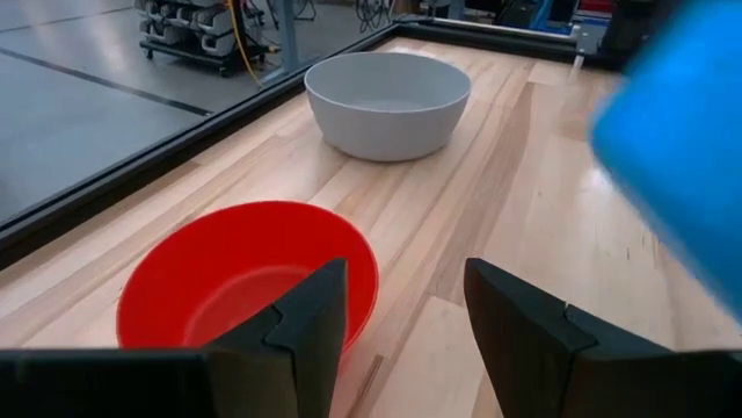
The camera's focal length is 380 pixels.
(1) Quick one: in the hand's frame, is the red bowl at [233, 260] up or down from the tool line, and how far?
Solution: 4.8 centimetres down.
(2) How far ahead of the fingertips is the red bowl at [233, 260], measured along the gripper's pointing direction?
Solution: 10.7 centimetres.
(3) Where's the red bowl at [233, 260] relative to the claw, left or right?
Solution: Left.
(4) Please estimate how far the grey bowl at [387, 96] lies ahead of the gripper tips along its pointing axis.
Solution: 39.4 centimetres.
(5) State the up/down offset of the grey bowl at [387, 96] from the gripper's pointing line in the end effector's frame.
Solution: 3.3 centimetres up.
